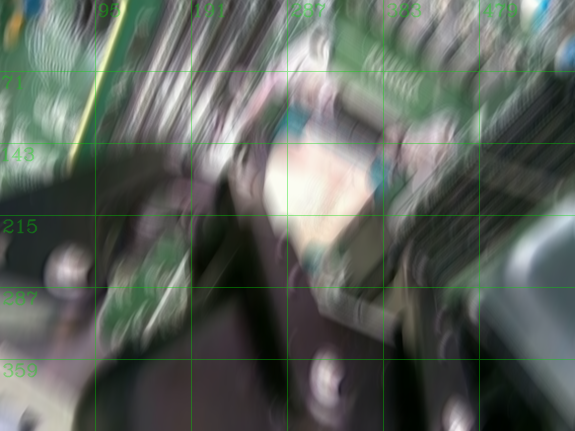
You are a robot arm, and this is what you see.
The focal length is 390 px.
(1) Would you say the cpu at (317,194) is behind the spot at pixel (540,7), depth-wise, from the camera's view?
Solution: Yes.
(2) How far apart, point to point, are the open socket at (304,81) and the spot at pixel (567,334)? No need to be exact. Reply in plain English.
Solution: They're about 5 in apart.
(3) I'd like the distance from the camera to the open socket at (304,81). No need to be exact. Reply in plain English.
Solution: Approximately 5 in.
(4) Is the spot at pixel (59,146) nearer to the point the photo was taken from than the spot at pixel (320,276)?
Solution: Yes.
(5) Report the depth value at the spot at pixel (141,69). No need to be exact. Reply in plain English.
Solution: It's about 5 in away.
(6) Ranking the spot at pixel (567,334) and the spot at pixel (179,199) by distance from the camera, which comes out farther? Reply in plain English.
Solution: The spot at pixel (567,334), by depth.
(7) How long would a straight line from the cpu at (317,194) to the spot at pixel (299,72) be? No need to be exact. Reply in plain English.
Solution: 2 in
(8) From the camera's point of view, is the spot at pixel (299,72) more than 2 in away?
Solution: Yes.
